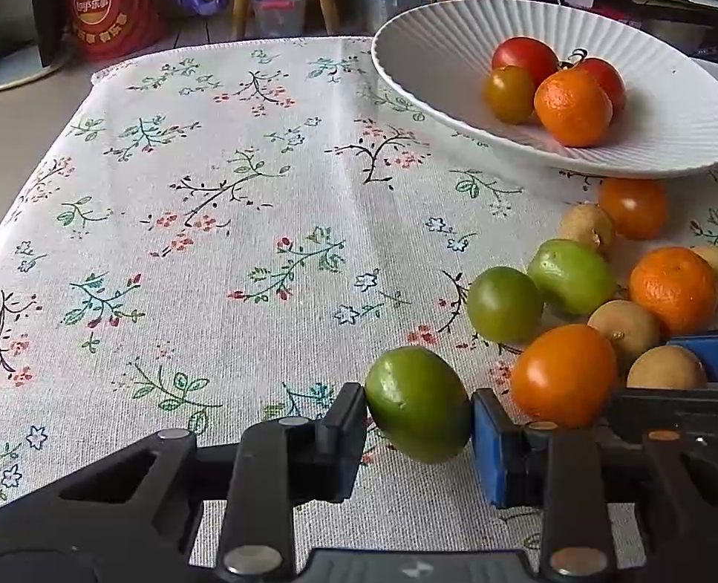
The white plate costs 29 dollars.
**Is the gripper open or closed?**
The gripper is partly closed, with its jaws gripping an object.

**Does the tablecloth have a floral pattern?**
Yes, the tablecloth has a floral pattern.

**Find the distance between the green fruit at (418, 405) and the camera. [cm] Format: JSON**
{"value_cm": 14.2}

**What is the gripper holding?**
A green, oval fruit.

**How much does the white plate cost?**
The white plate costs 29 dollars.

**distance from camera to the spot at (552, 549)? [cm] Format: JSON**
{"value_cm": 5.9}

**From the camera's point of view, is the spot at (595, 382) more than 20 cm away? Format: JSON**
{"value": false}

